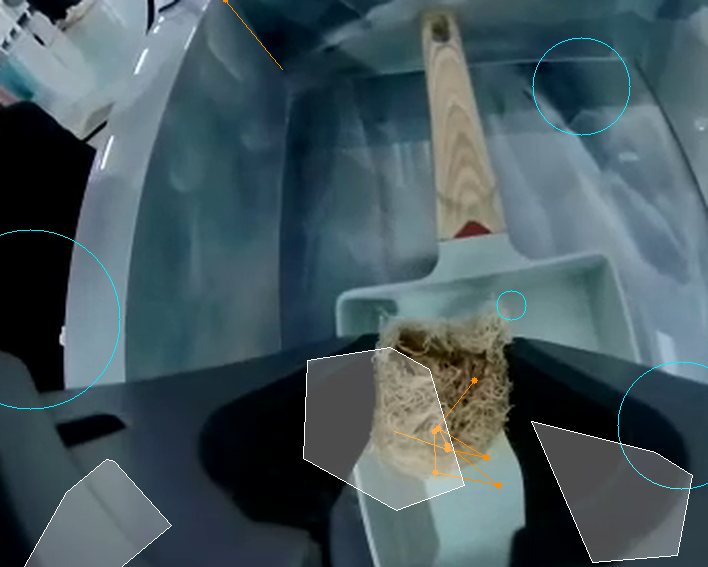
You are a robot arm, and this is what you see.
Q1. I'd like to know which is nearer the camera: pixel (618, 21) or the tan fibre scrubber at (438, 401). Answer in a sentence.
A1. The closer one is the tan fibre scrubber at (438, 401).

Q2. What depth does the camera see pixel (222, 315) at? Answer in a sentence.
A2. Pixel (222, 315) sits about 168mm away.

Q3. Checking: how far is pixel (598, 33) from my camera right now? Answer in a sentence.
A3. I'd say 142mm.

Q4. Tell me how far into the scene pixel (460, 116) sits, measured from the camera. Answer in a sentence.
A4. It's roughly 145mm from the lens.

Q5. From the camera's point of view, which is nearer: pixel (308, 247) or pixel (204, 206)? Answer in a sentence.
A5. Pixel (204, 206) is the nearer one.

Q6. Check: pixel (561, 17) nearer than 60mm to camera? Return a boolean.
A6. False

